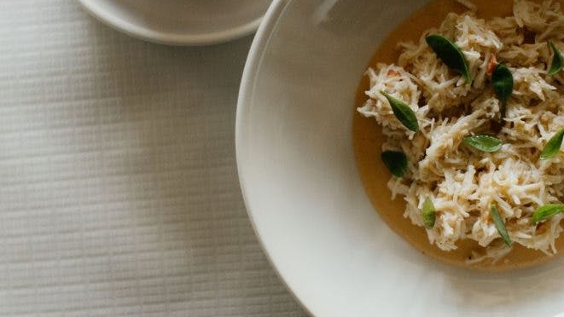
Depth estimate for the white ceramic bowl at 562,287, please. Roughly 54.8cm
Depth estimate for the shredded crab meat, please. Roughly 54.0cm
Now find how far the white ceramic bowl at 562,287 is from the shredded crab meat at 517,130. Roughly 7.1cm
